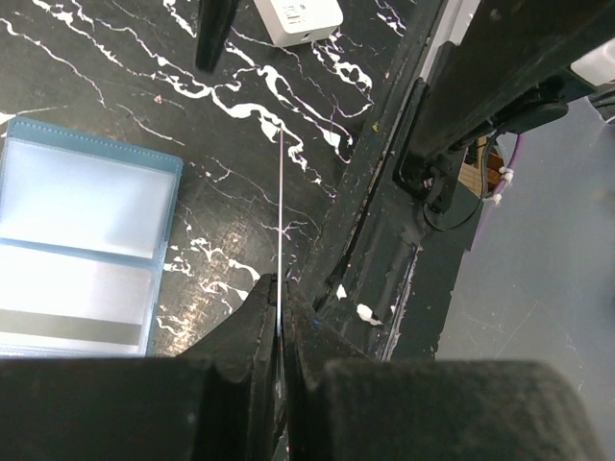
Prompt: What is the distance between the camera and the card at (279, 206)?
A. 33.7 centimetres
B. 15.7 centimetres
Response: A

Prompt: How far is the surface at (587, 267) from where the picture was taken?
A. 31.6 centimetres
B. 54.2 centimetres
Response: B

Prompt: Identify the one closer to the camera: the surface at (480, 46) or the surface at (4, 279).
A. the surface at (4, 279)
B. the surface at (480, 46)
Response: B

